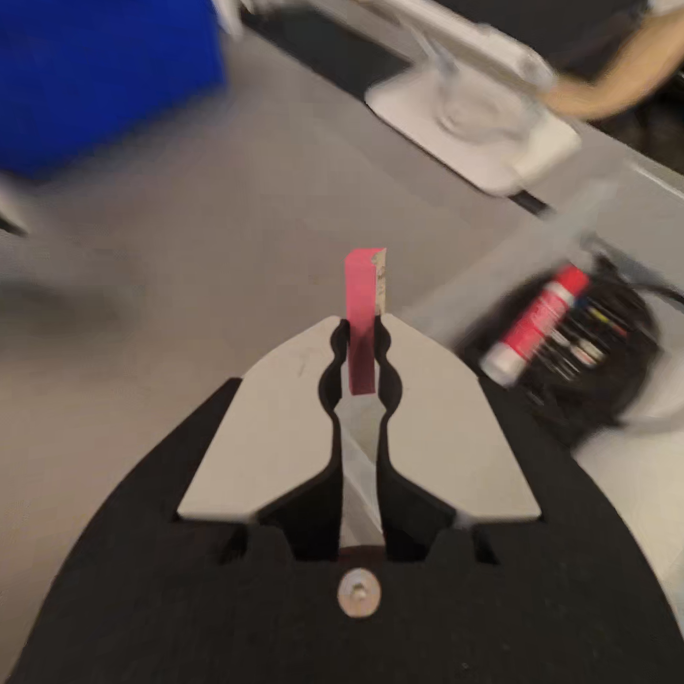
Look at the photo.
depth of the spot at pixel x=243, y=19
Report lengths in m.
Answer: 0.557 metres
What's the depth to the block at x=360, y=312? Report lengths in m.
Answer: 0.129 metres
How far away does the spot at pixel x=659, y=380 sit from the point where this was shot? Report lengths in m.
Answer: 0.224 metres
